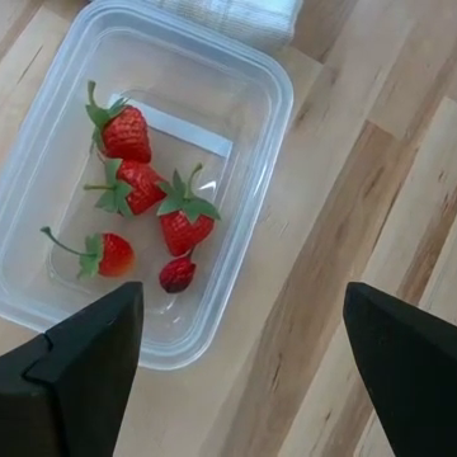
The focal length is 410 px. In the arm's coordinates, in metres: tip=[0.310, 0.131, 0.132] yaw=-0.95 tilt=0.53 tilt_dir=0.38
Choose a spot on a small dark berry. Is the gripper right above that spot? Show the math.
Small dark berry: pixel (175, 274)
Going straight down, the gripper lands at: (210, 301)
Gap right in the picture ≈ -0.015 m
Gap up in the picture ≈ 0.015 m
Picture right, in the arm's axes = (cos(yaw), sin(yaw)) = (cos(-0.95), sin(-0.95)) = (0.582, -0.813)
Picture up, in the arm's axes = (-sin(yaw), cos(yaw)) = (0.813, 0.582)
Move = gap right * picture right + gap up * picture up = -0.015 * (0.582, -0.813) + 0.015 * (0.813, 0.582) = (0.003, 0.021) m
Goal = tip + move = (0.310, 0.131) + (0.003, 0.021) = (0.313, 0.152) m
Distance to move = sqrt(0.003^2 + 0.021^2) = 0.021 m
Lined up (within 0.02 m)? 0.021 >= 0.02, so no
